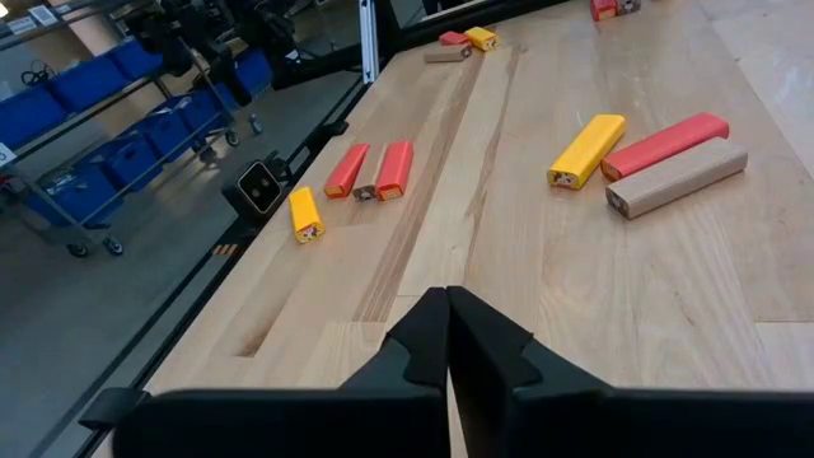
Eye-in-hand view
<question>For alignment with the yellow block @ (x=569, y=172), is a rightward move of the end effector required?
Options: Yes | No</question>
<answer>Yes</answer>
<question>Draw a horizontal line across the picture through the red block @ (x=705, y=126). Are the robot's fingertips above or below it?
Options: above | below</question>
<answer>below</answer>
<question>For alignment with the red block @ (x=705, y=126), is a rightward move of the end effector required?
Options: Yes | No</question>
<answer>Yes</answer>
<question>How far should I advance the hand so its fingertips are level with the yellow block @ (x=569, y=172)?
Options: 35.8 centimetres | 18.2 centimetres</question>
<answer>18.2 centimetres</answer>
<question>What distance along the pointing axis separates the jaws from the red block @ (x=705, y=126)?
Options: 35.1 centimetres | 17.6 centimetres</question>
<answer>17.6 centimetres</answer>
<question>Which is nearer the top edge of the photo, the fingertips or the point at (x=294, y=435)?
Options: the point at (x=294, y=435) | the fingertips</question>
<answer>the fingertips</answer>
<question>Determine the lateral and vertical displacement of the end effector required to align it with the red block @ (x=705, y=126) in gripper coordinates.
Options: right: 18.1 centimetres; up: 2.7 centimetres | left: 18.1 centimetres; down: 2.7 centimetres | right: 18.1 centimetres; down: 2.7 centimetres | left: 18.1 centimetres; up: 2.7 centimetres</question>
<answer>right: 18.1 centimetres; up: 2.7 centimetres</answer>
